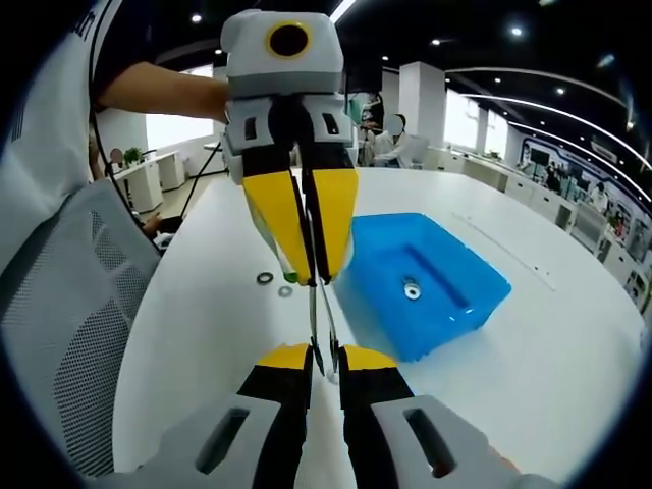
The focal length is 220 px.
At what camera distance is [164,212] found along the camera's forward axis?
90.44 inches

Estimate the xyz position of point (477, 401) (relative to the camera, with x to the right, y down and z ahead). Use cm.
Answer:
(11.9, 12.1, 10.7)

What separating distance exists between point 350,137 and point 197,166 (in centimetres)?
469.0

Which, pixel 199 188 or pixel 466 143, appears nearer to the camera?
pixel 199 188

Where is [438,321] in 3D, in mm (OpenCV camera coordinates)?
(108, 70, 182)

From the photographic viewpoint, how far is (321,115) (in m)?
0.114

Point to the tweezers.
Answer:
(313, 314)

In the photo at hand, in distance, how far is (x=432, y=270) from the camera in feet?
0.809

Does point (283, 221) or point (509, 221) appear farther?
point (509, 221)

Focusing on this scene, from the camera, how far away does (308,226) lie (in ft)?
0.284

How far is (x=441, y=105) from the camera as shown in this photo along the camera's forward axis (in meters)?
3.071

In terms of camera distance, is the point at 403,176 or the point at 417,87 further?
the point at 417,87

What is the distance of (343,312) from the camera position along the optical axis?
0.198m

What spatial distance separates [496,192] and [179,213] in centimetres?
304.9

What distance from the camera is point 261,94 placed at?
114mm

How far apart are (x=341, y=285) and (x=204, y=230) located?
0.851ft

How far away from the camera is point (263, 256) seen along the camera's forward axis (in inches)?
10.70

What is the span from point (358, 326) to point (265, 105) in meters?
0.190
